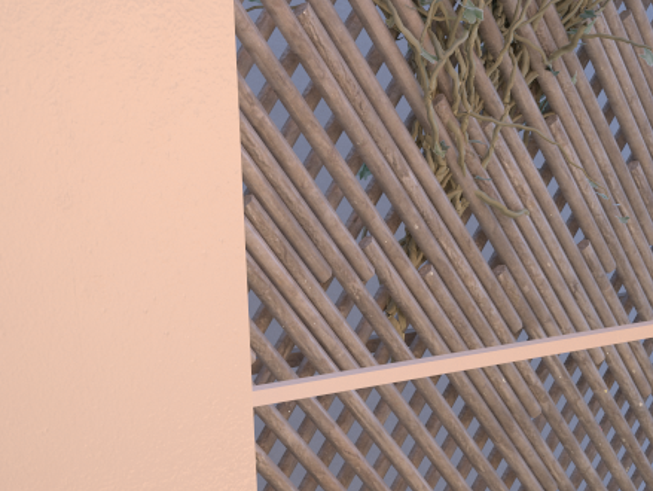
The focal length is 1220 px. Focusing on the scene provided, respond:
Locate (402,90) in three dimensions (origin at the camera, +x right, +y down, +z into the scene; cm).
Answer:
(14, -27, 270)

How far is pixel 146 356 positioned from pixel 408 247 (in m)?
2.29

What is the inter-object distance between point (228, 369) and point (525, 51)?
2.51 m

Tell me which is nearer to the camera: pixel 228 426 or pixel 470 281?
pixel 228 426

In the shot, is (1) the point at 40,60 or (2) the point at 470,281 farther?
(2) the point at 470,281

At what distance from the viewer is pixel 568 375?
10.2 feet

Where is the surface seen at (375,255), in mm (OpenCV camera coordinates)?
(95, 22, 2623)

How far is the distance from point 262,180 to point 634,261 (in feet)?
4.02

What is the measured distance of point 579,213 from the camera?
3109mm

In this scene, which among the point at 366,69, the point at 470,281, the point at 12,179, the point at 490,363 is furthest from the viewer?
the point at 470,281

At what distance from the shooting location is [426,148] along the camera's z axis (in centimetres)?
275

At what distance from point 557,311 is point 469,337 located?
31cm

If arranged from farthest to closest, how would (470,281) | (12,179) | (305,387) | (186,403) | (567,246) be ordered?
(567,246)
(470,281)
(305,387)
(186,403)
(12,179)

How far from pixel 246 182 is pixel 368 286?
7.09 feet

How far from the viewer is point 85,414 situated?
47cm

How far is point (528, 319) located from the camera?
2984mm

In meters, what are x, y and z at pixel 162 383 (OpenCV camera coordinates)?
(-0.06, 0.05, 0.50)

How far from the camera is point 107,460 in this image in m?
0.48

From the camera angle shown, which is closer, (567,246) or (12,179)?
(12,179)

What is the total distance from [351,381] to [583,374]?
2.58 m

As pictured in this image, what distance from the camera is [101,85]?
484mm

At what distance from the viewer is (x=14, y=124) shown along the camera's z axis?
46cm

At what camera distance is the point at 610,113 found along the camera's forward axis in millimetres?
3272
